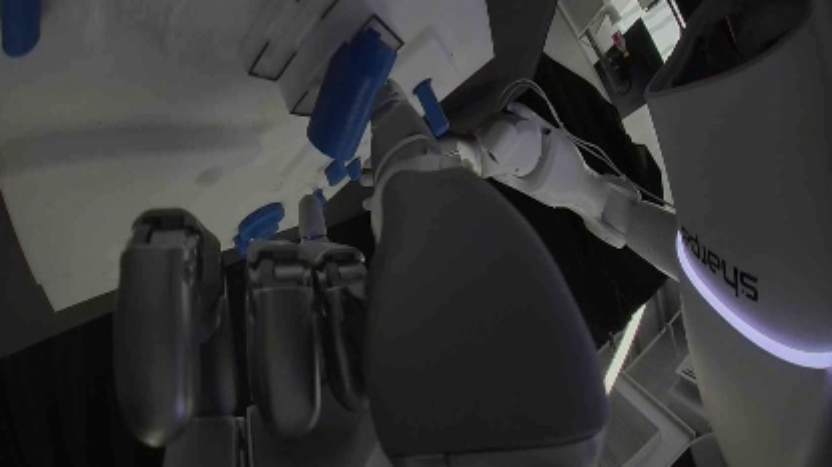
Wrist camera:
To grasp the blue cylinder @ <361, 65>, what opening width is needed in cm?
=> 2.7 cm.
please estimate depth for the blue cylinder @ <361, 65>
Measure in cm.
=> 12.7 cm.
